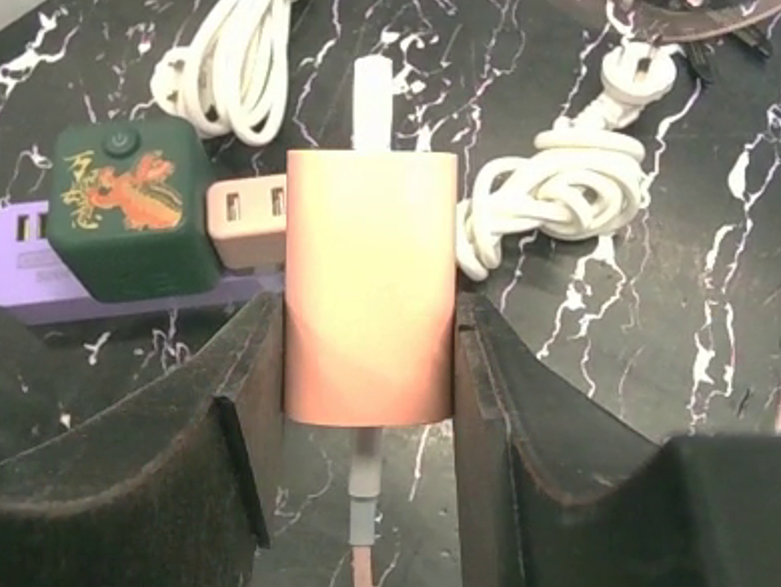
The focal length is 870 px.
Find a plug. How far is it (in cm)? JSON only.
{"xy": [247, 203], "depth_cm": 34.8}
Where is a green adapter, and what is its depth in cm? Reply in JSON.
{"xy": [129, 195], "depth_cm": 33.1}
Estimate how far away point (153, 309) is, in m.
0.41
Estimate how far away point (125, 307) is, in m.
0.40
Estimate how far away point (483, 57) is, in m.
0.46
